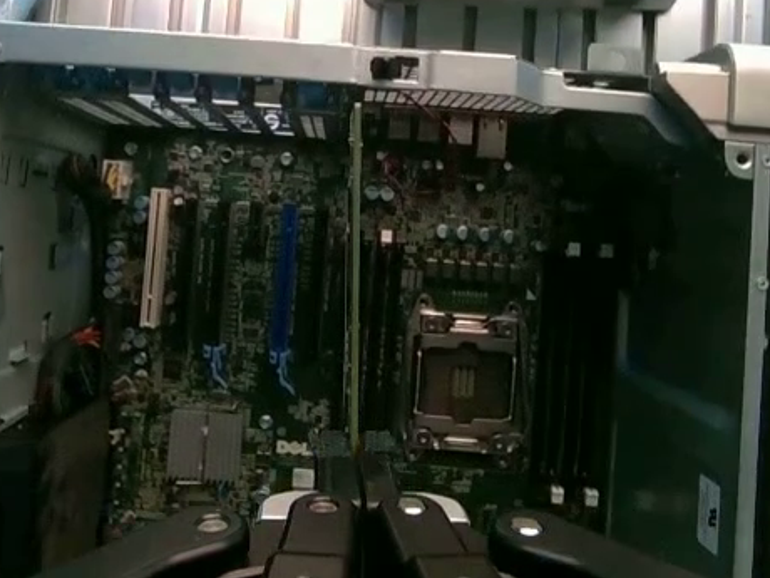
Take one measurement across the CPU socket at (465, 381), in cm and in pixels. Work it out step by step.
Actual span: about 8.4 cm
Edge pixels: (465, 450), (467, 313)
Span in the image = sqrt((467 - 465)^2 + (450 - 313)^2) = 137 px
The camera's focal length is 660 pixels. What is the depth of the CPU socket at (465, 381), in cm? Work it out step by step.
Depth = focal length * actual span / span in the image = 660 * 8.4 / 137 = 40.5 cm
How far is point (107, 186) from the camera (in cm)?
38.4
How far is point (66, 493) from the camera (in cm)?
33.4
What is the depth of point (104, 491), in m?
0.41
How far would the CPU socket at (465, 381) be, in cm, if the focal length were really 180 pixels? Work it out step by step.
Depth = focal length * actual span / span in the image = 180 * 8.4 / 137 = 11.0 cm
